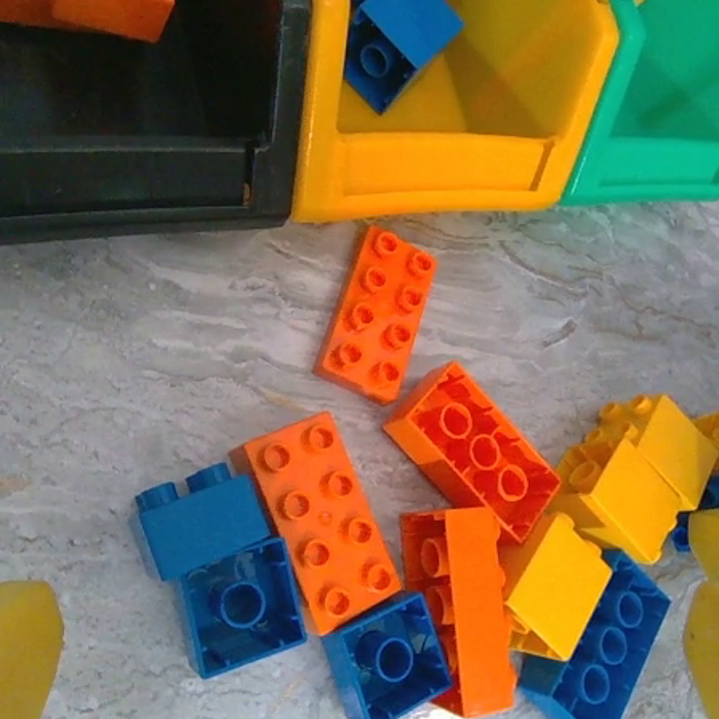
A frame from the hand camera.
Swiping the blue lego at (585, 692) toward the gripper: left or right, from the camera's view?
[A] left [B] right
A
Placing cropped thumbnails of the blue lego at (585, 692) and the blue brick at (396, 32) side by side in their original left-to-right order, which would be at the right end, the blue brick at (396, 32) or the blue lego at (585, 692)?
[A] the blue brick [B] the blue lego
B
